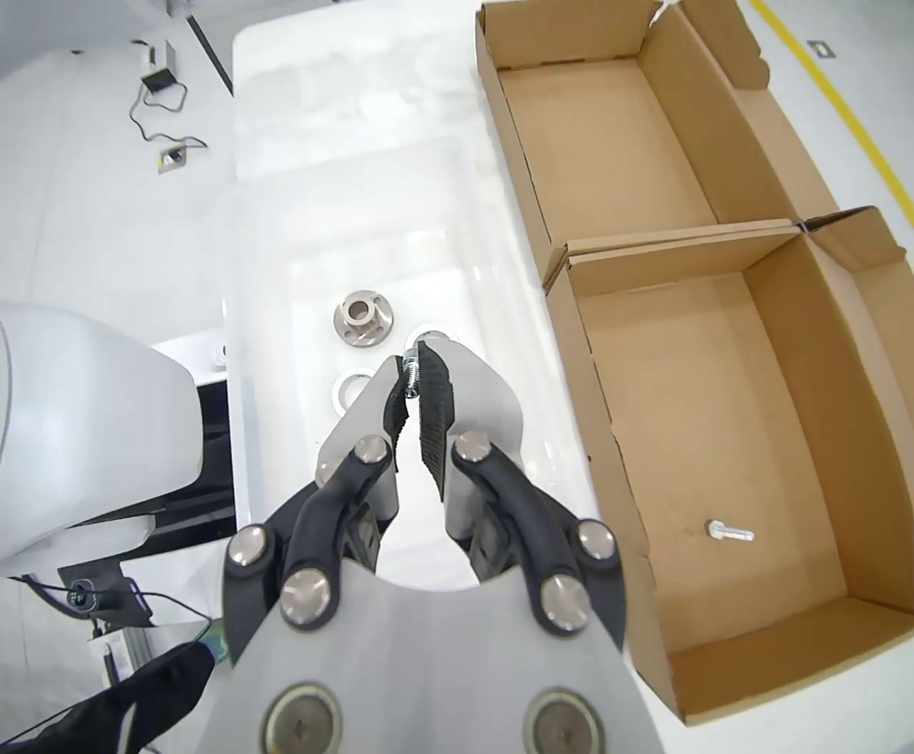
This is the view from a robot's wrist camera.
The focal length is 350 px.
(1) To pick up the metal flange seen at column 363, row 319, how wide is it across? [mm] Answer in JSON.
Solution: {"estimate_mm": 54}
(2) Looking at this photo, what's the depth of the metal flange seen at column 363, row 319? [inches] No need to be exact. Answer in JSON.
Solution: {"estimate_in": 12}
